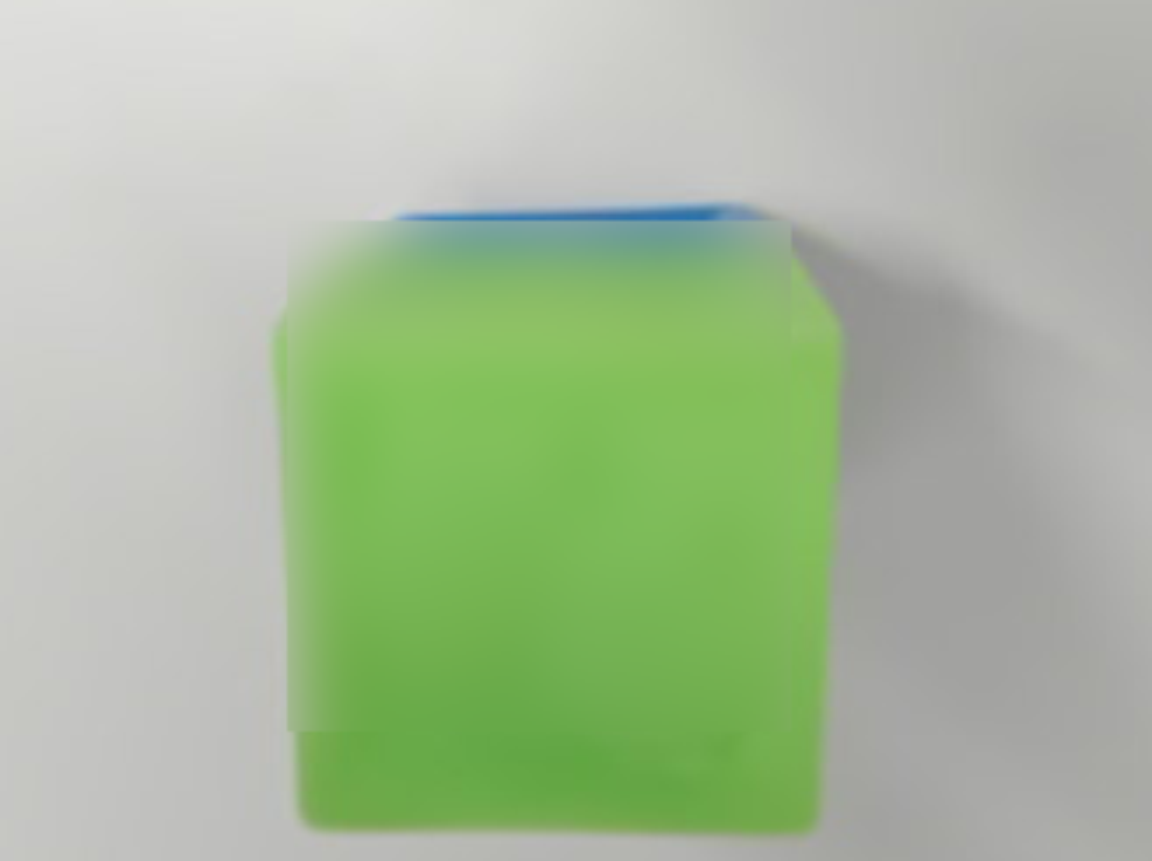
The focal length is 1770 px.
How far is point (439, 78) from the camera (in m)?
0.263
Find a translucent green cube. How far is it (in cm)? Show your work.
Position in the image: (561, 425)
Endpoints: (288, 521), (831, 521)
Apparent size = 831 - 288 = 543 px
Physical size ≈ 5.3 cm
Distance from the camera = focal length × physical size / apparent size = 1770 × 5.3 / 543 = 17.3 cm
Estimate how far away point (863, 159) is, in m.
0.267
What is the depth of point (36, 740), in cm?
29.4
